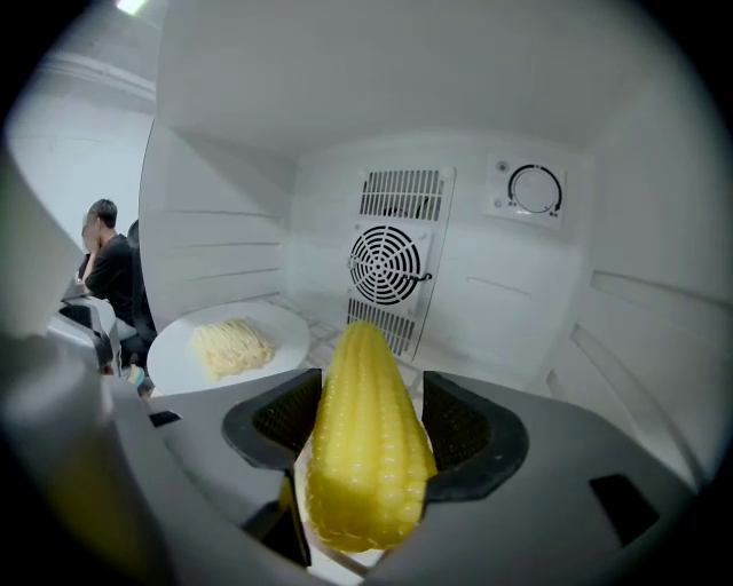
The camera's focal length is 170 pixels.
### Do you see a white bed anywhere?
no

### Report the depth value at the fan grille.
0.16 metres

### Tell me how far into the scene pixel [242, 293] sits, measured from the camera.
0.22 metres

